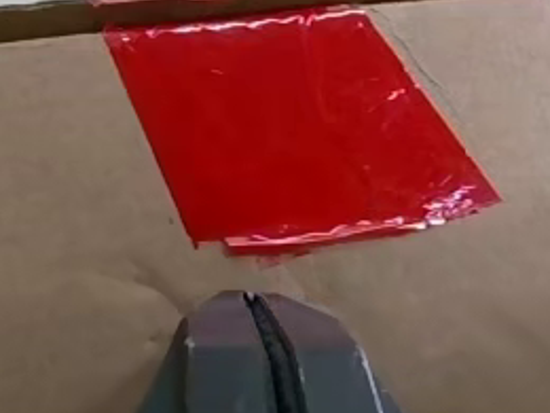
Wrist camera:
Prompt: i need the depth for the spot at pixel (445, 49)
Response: 15 centimeters

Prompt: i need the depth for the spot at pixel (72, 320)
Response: 10 centimeters

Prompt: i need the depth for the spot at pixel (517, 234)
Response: 13 centimeters

